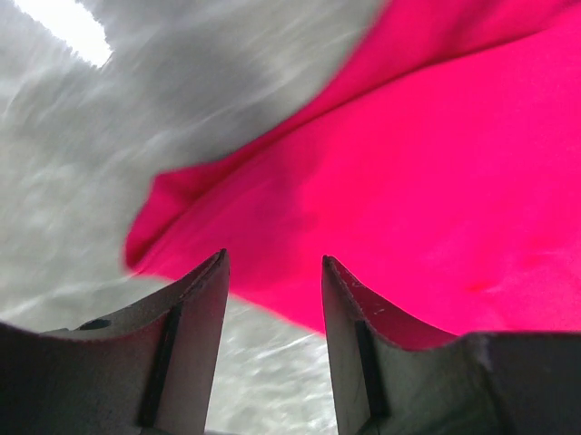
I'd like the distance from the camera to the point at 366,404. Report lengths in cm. roughly 6.5 centimetres
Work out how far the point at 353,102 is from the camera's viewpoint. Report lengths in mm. roughly 161 millimetres
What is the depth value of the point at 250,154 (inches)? roughly 6.5 inches
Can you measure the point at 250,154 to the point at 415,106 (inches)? roughly 3.2 inches
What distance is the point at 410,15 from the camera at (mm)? roughly 142 millimetres
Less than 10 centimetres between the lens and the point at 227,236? nope
